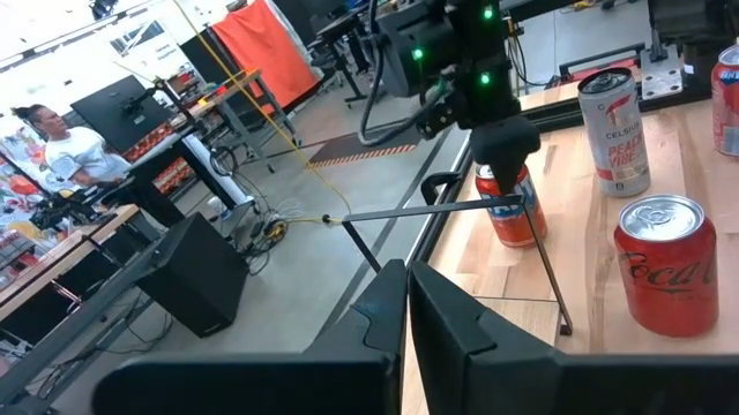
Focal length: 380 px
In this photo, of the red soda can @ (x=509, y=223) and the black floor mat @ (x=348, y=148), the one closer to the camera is the red soda can.
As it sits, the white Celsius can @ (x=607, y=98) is 15.5 centimetres tall.
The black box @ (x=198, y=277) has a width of 64.8 centimetres.
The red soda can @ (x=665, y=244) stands 12.1 centimetres high.
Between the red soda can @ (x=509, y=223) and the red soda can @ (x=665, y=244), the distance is 20.6 centimetres.
